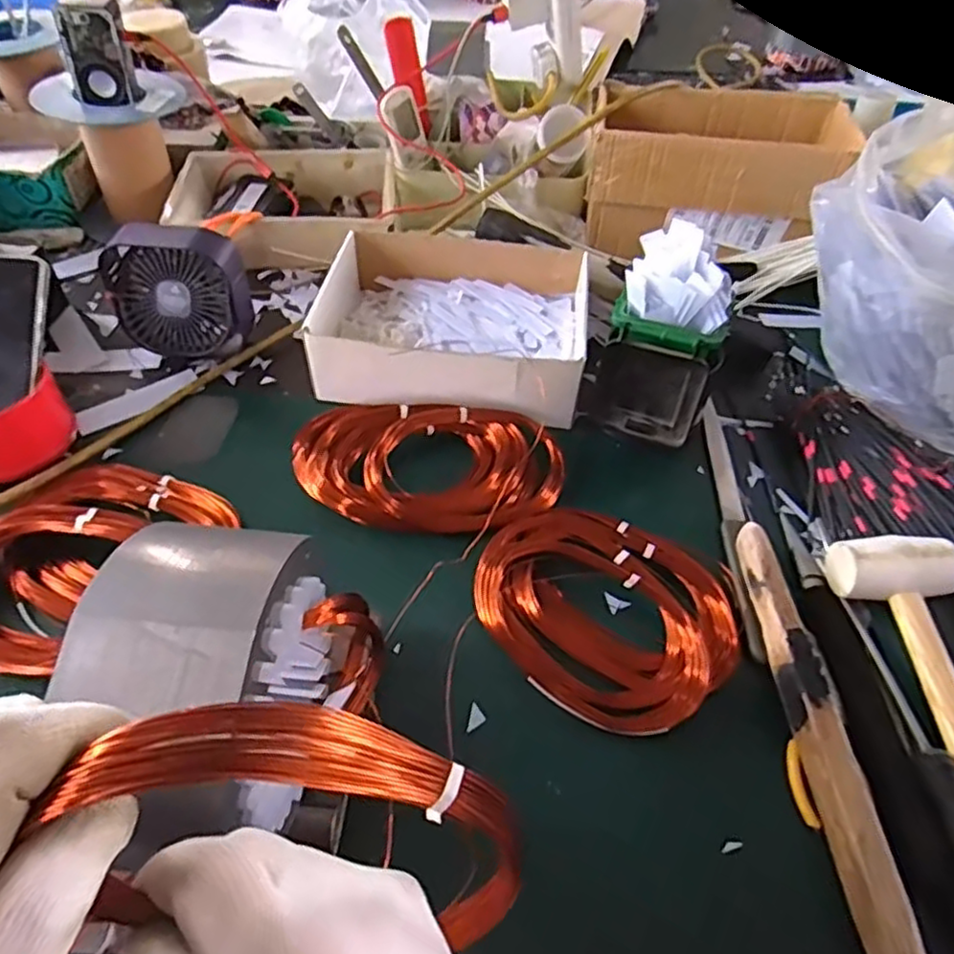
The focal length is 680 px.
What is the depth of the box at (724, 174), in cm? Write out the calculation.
Endpoints: (587, 182), (864, 144)
Actual size ≈ 31.7 cm
Size in pixels = √((864 − 587)² + (182 − 144)²) = 280 px
Distance from the camera = focal length × actual size ÷ size in pixels = 680 × 31.7 ÷ 280 = 77.0 cm
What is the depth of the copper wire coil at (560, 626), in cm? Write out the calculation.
Endpoints: (491, 538), (717, 689)
Actual size ≈ 19.5 cm
Size in pixels = √((717 − 491)² + (689 − 538)²) = 272 px
Distance from the camera = focal length × actual size ÷ size in pixels = 680 × 19.5 ÷ 272 = 48.8 cm
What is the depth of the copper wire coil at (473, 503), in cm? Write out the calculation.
Endpoints: (291, 460), (564, 477)
Actual size ≈ 22.7 cm
Size in pixels = √((564 − 291)² + (477 − 460)²) = 274 px
Distance from the camera = focal length × actual size ÷ size in pixels = 680 × 22.7 ÷ 274 = 56.3 cm
